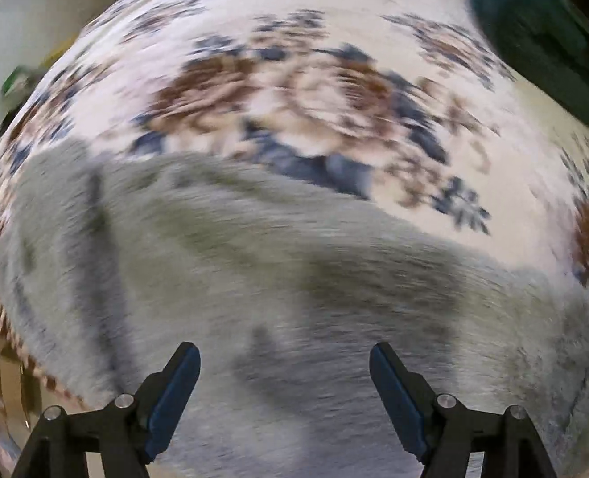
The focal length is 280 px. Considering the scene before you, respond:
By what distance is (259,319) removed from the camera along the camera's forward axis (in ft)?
0.589

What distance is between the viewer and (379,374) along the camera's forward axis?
0.100 m

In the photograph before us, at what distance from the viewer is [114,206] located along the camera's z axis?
0.721 feet

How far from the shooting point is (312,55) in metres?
0.323

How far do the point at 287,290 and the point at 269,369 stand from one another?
0.055m

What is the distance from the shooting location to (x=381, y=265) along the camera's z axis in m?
0.182

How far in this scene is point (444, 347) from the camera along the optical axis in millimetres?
161

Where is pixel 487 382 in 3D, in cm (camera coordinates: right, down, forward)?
(14.8, 10.2, 14.9)

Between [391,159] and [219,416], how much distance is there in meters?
0.271

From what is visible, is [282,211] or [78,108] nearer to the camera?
[282,211]

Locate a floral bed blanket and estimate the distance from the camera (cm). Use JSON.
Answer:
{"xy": [303, 81], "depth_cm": 30.5}

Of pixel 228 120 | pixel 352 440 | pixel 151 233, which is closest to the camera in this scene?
pixel 352 440

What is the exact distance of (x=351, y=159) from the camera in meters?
0.257

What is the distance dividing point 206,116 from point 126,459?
32.4cm

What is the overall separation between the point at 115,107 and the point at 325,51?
0.313 meters

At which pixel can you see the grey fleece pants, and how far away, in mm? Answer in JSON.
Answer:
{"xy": [281, 281], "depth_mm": 186}

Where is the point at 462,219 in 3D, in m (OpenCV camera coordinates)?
(0.165, -0.023, 0.235)

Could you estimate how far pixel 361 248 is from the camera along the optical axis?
18.7cm

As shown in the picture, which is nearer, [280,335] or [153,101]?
[280,335]
